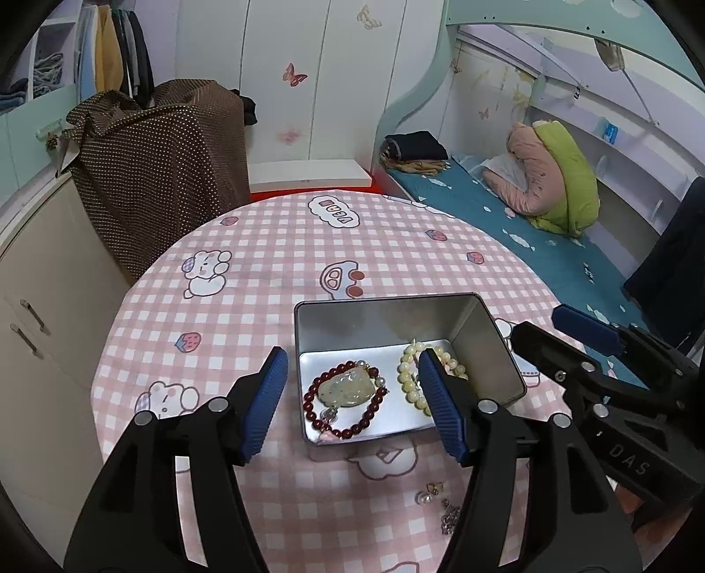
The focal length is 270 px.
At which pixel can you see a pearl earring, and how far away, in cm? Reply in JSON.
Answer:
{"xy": [429, 493], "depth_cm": 14.6}

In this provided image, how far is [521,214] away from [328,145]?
1114 mm

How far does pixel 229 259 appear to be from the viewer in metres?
0.29

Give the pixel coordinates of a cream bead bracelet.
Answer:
(407, 377)

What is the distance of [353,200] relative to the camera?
0.42m

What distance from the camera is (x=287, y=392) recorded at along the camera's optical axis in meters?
0.20

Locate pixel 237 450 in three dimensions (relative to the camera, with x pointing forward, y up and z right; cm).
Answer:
(6.1, -4.7, -3.2)

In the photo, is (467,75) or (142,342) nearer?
(142,342)

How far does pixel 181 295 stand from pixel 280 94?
129.4 cm

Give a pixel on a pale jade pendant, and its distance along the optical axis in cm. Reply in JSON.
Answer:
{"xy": [345, 388], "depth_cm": 19.5}

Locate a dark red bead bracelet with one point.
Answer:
(372, 409)

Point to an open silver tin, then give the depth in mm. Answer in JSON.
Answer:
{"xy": [383, 315], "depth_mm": 199}

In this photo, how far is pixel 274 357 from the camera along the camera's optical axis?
10.9cm

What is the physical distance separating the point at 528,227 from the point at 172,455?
1.43 metres

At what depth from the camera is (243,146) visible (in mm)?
917

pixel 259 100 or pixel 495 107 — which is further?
pixel 495 107

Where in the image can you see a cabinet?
(49, 286)

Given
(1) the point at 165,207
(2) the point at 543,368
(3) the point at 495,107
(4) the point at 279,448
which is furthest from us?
(3) the point at 495,107

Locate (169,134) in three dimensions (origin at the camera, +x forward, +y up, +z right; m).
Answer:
(0.490, 0.378, -0.465)

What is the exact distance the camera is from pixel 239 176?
918 mm

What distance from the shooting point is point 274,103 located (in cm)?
111.1

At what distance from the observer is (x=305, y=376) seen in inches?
8.10

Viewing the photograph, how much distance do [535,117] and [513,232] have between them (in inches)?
46.23
